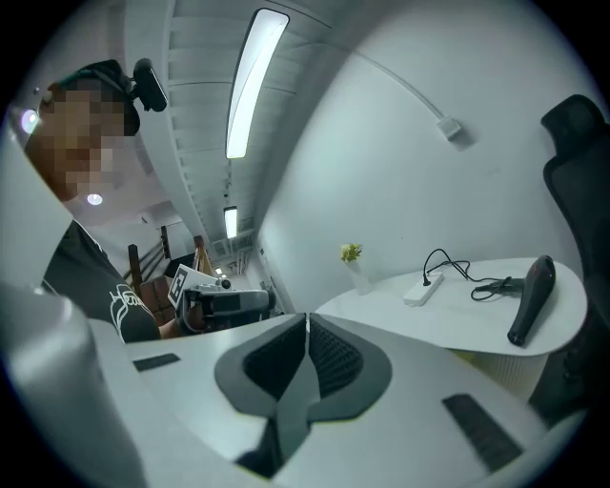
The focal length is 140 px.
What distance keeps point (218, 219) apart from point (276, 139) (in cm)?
204.7

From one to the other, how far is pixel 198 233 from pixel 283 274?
187.6cm

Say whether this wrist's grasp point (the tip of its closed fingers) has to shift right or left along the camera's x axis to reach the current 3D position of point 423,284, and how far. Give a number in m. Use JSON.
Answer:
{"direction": "right", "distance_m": 0.509}

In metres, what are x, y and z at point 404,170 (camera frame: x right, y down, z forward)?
(0.546, -0.406, 0.652)

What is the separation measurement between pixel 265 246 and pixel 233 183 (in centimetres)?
157.1

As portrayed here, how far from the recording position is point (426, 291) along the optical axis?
1.497 ft

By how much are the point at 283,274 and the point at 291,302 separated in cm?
67.6

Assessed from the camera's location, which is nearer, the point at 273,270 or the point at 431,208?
the point at 431,208

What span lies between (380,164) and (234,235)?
312.8 centimetres

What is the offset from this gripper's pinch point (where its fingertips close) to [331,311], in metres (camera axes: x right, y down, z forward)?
(0.165, 0.369, 0.733)

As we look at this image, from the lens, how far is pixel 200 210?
220.3cm

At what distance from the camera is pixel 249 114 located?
848 mm

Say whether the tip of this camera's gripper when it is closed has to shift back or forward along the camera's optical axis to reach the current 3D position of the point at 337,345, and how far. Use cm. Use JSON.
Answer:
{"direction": "back", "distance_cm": 3.4}

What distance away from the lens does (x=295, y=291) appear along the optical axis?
97.97 inches

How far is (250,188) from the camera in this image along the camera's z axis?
92.95 inches

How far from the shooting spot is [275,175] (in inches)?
73.74

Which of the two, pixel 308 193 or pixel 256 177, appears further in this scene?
pixel 256 177

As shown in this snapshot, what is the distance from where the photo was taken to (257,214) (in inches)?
118.66

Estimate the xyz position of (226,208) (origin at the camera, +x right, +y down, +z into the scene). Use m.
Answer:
(-1.250, -0.555, 2.059)

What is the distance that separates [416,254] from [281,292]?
305.0cm

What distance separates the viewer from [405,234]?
0.763m

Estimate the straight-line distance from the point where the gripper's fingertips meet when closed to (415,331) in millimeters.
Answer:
483

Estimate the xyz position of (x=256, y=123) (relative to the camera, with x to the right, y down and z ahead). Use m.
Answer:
(-0.546, -1.342, 1.283)

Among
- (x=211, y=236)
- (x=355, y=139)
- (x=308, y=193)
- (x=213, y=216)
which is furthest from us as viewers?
(x=211, y=236)

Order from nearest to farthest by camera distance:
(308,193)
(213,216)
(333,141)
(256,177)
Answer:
(333,141), (308,193), (256,177), (213,216)

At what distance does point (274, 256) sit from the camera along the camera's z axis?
9.498 feet

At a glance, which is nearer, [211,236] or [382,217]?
[382,217]
